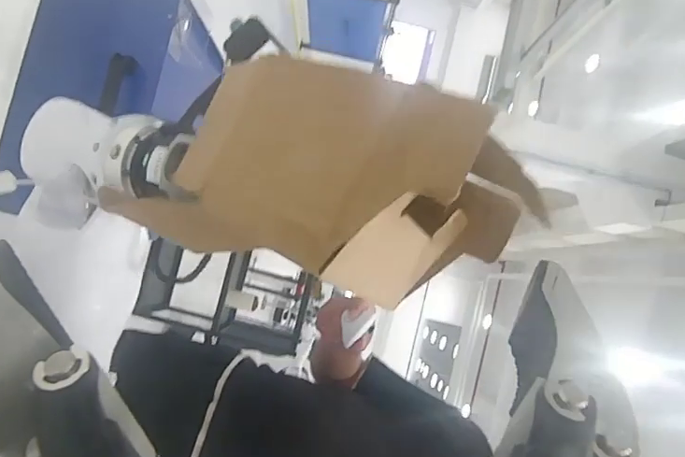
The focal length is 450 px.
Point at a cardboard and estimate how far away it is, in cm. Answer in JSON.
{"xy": [364, 178], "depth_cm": 16.7}
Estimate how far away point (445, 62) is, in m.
6.477
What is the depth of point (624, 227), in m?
5.945
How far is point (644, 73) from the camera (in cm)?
478.7
